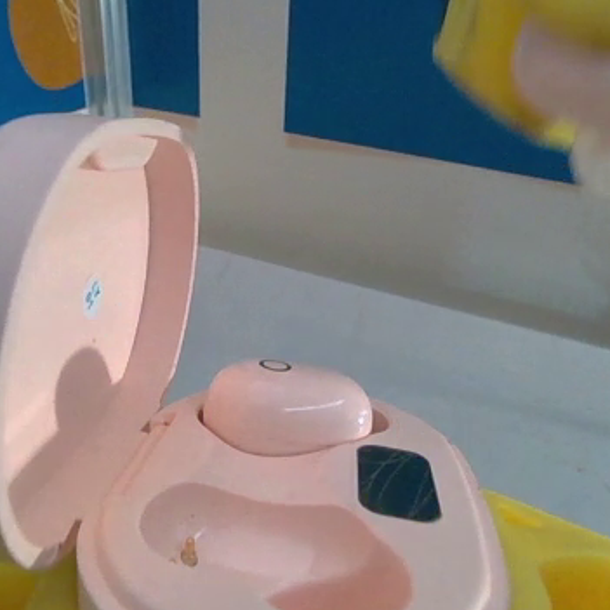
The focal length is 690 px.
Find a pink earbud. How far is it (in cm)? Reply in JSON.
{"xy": [271, 407], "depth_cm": 8.4}
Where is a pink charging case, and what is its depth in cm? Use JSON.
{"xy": [341, 569], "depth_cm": 6.3}
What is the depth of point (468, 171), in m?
0.704
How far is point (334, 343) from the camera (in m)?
0.626
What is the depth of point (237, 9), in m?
0.741
